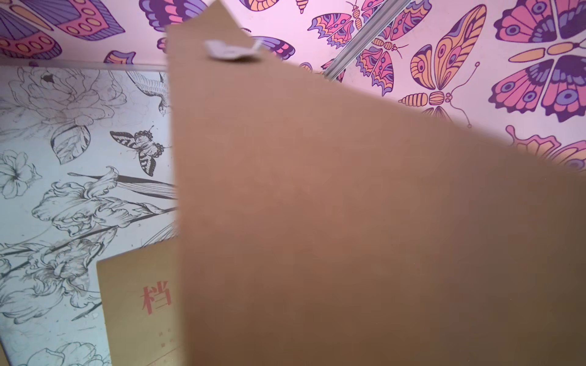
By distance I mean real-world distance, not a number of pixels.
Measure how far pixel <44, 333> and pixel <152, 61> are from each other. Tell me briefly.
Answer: Straight line: 45.0cm.
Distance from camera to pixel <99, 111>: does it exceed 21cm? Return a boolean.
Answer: true
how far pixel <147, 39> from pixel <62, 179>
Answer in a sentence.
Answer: It comes to 27.0cm.
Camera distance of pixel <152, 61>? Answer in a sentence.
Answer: I'd estimate 43.2cm.
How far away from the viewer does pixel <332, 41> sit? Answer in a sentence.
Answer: Pixel <332, 41> sits about 60.7cm away.
